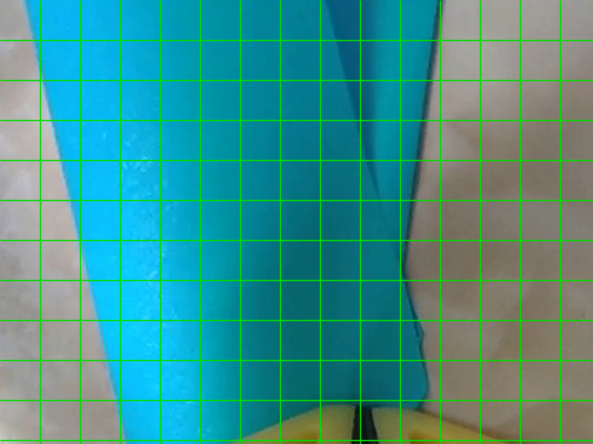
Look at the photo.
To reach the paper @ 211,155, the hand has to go left.
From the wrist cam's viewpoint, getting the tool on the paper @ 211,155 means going up.
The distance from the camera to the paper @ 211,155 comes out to 7.5 cm.
